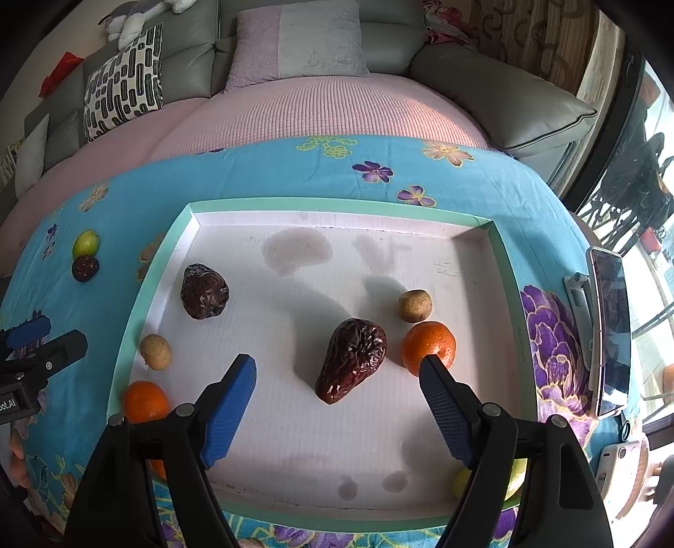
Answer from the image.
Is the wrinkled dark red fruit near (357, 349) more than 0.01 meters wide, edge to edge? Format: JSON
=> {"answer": true}
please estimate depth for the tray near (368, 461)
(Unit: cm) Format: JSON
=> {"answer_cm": 13.6}
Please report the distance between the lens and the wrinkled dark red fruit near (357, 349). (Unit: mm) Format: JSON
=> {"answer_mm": 143}
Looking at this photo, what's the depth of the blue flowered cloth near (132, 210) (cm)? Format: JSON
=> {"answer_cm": 26.5}
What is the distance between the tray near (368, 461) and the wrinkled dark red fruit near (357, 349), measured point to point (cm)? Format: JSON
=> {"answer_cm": 7.5}
